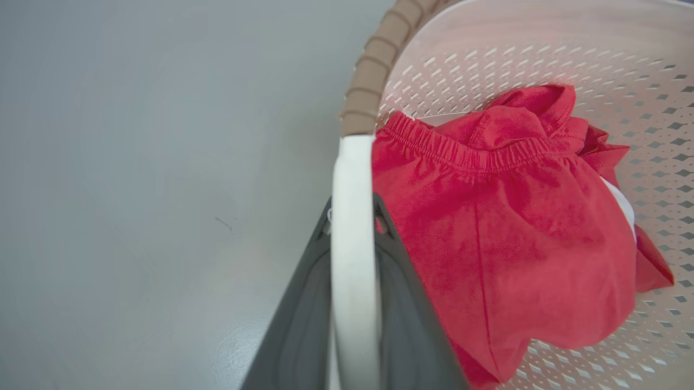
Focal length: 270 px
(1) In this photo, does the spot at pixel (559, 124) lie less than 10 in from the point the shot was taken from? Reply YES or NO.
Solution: YES.
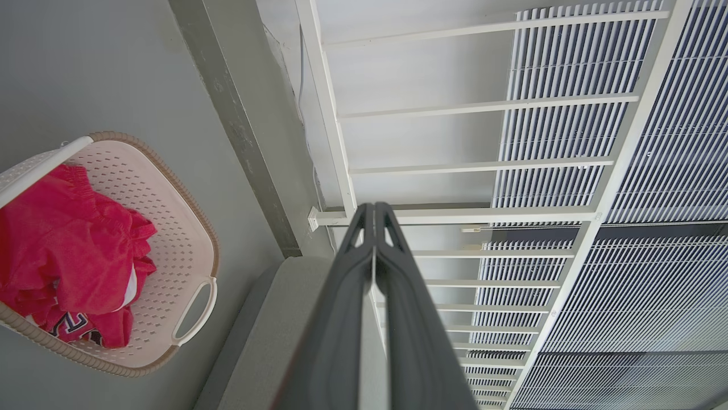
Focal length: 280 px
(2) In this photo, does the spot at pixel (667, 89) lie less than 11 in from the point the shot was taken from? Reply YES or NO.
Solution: NO.
